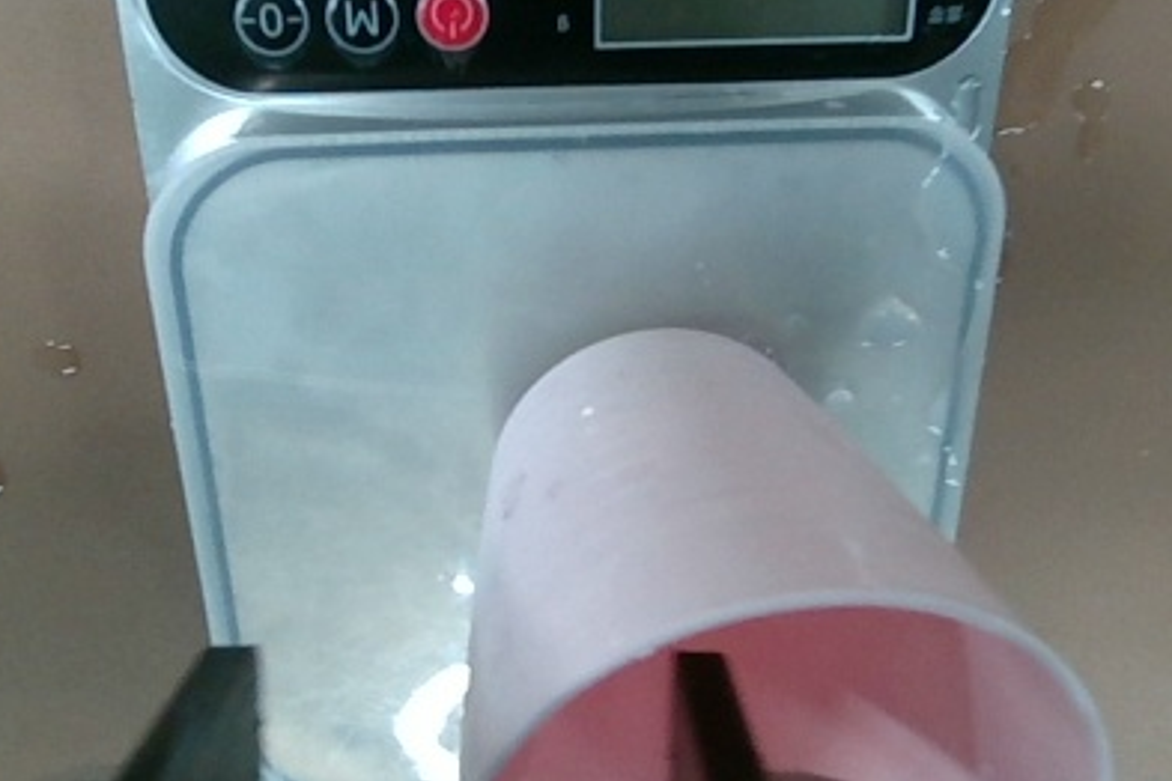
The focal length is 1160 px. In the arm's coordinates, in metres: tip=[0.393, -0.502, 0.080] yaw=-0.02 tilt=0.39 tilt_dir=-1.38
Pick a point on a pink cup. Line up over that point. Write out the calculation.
Pink cup: at (767, 678)
Spot straight below the gripper: (464, 709)
Offset right in the image: about 0.049 m
Offset up in the image: about -0.013 m, ignoring height (the point only appears above the landing spot because of the viewpoint)
Image right, in the arm's axes = (cos(yaw), sin(yaw)) = (cos(-0.02), sin(-0.02)) = (1.000, -0.020)
Image up, in the arm's axes = (-sin(yaw), cos(yaw)) = (0.020, 1.000)
Move = offset right * image right + offset up * image up = 0.049 * (1.000, -0.020) + (-0.013) * (0.020, 1.000) = (0.049, -0.014) m
Target = tip + move = (0.393, -0.502) + (0.049, -0.014) = (0.442, -0.516) m
Length of the move = sqrt(0.049^2 + (-0.014)^2) = 0.051 m
Lined up already (within 0.02 m)? 0.051 >= 0.02, so no
